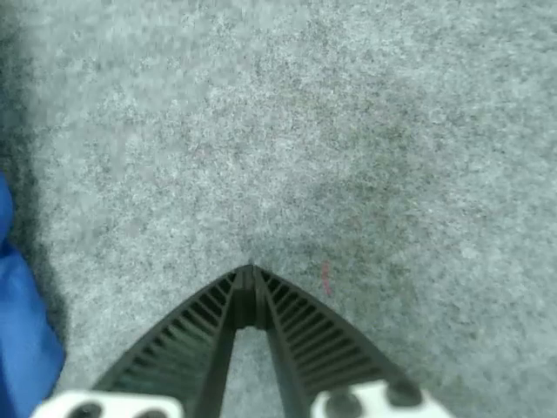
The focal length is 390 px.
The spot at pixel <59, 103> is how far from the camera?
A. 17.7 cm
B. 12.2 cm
A
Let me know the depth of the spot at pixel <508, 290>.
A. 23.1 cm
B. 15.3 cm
B
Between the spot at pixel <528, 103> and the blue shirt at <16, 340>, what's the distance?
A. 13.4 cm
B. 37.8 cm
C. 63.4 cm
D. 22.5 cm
D
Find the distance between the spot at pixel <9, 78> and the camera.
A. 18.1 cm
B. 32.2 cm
A
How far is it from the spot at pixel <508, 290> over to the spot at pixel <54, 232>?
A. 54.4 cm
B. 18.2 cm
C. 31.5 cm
B
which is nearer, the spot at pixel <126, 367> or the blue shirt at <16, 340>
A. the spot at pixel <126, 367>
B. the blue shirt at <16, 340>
A
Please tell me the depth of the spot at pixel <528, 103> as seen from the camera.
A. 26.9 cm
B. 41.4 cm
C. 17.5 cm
C
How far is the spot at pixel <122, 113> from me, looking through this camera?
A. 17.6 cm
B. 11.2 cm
A
